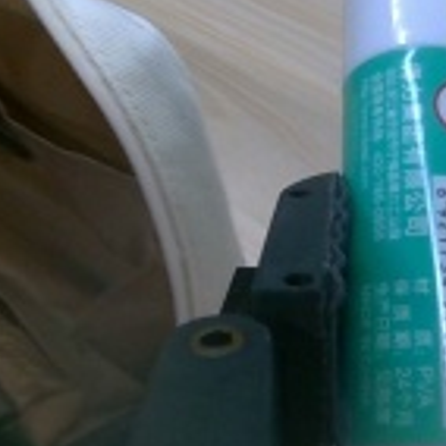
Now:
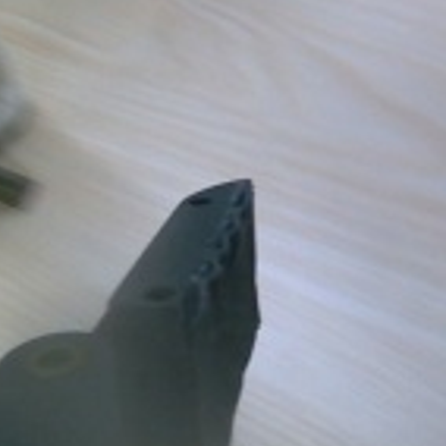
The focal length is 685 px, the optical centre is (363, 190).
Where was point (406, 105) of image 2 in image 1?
out of view
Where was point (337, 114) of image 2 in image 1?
out of view
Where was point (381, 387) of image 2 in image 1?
out of view
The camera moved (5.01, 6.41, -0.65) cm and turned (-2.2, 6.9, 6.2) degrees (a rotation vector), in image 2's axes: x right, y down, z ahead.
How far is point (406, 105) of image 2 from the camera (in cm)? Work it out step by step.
Same point in image 1: out of view, so can't triangulate
Depth by eye ≈ 19.6 cm
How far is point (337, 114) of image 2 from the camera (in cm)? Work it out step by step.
Same point in image 1: out of view, so can't triangulate
Depth by eye ≈ 19.6 cm
